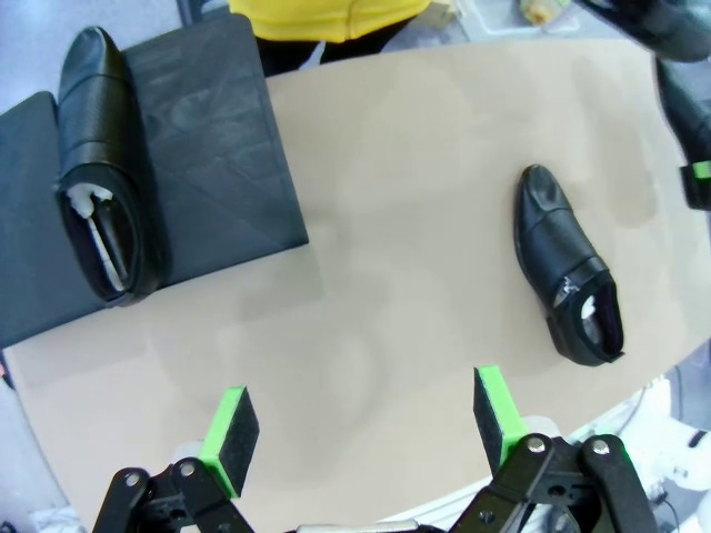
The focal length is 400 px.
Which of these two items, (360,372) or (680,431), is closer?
(360,372)

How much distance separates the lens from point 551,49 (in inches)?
20.27

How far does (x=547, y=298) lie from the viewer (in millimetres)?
477

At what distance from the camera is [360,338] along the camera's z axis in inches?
18.79

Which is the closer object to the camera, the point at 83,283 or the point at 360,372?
the point at 83,283

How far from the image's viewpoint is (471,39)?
4.723 ft

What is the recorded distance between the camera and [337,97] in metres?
0.467

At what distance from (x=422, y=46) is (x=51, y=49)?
5.318 feet

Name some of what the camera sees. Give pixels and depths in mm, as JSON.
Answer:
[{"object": "low matte-black rectangular stand", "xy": [212, 156], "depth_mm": 362}]

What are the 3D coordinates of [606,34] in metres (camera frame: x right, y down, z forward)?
(1.260, -1.215, 1.528)

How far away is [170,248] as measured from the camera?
1.231ft

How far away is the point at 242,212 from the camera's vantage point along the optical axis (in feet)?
1.259

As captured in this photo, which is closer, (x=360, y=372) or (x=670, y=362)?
(x=360, y=372)

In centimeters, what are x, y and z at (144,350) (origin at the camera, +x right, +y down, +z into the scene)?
(-26.0, 9.4, 43.7)

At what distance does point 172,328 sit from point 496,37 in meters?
1.602

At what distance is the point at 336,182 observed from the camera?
0.470m

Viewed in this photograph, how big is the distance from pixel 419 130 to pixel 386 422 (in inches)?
14.57

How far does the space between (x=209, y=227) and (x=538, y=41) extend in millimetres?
545
